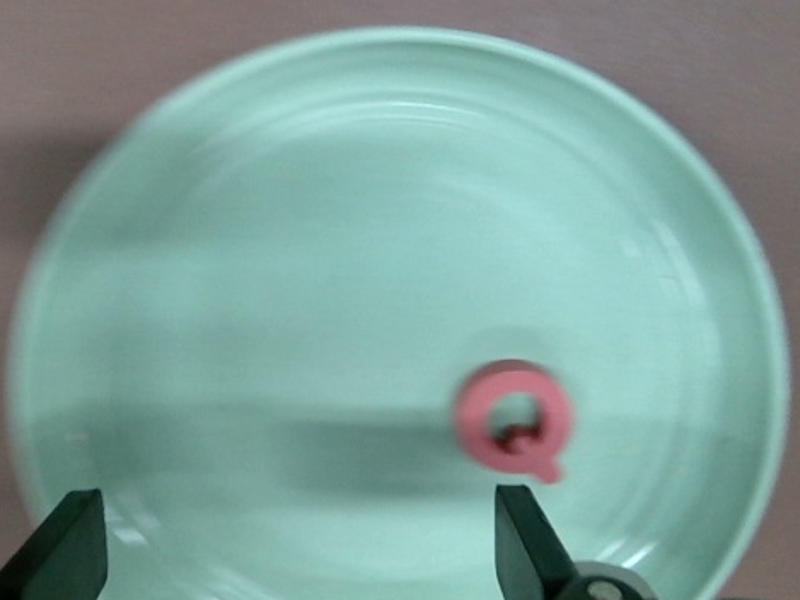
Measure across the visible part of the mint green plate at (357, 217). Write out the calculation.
True size ≈ 19.3 cm
Opposite edges: (14, 346), (783, 346)
Size in pixels = 783 − 14 = 769 px
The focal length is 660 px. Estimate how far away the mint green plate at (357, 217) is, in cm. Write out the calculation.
Distance from the camera = focal length × true size ÷ size in pixels = 660 × 19.3 ÷ 769 = 16.6 cm
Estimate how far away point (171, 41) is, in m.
0.18
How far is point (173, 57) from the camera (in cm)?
17.7
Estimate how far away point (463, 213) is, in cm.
18.1
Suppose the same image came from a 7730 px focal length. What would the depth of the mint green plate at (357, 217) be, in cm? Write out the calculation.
Distance from the camera = focal length × true size ÷ size in pixels = 7730 × 19.3 ÷ 769 = 194.0 cm
